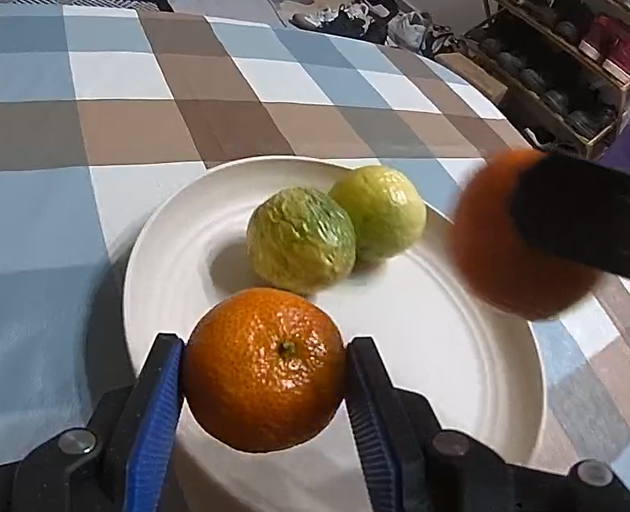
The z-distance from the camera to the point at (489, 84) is 149.2 cm.
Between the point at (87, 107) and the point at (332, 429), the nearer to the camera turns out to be the point at (332, 429).
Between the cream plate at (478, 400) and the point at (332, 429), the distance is 8.3 cm.
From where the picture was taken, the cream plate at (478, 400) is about 22.9 cm away.
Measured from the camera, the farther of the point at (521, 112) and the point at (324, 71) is the point at (521, 112).
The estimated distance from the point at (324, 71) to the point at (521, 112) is 141.2 cm.
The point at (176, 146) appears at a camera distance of 27.4 cm.
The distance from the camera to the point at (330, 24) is 157.7 cm.
